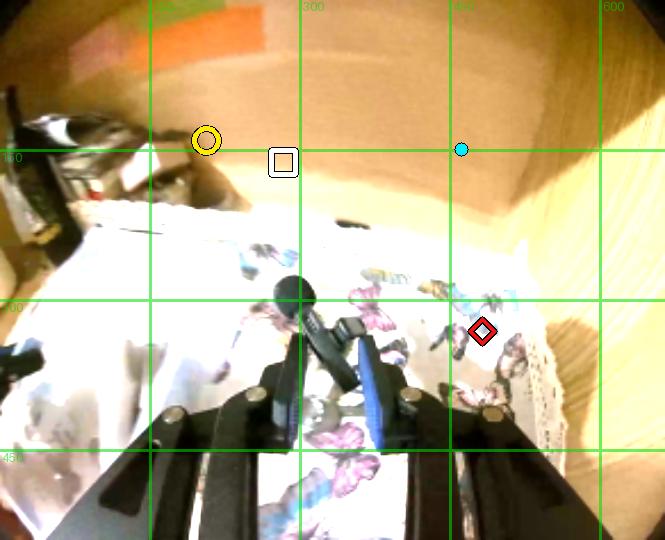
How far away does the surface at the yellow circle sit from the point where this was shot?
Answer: 303 millimeters
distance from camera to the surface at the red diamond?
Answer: 225 millimeters
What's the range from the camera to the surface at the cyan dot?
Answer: 259 millimeters
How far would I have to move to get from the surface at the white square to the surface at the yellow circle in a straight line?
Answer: 113 millimeters
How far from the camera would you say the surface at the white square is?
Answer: 314 millimeters
